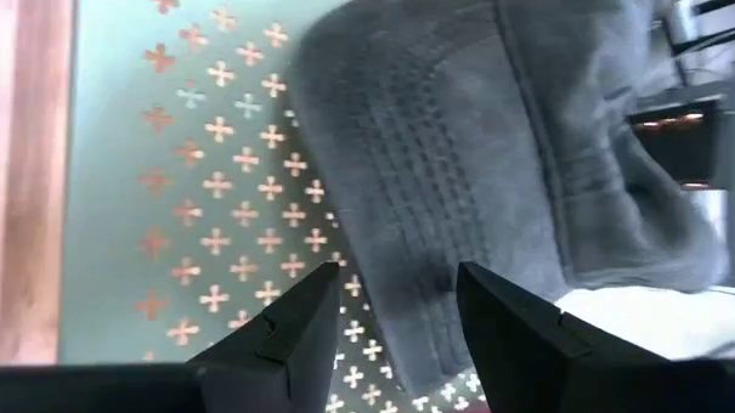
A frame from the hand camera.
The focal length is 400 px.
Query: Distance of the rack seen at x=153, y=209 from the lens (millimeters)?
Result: 99 mm
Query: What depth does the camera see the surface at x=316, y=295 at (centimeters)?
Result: 8.1 cm
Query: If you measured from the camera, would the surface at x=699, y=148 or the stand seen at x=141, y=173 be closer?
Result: the stand seen at x=141, y=173
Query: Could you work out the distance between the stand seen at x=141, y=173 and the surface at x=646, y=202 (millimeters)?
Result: 156 mm
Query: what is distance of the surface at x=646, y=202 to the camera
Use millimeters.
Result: 133 mm
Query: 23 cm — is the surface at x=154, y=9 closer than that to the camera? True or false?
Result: true
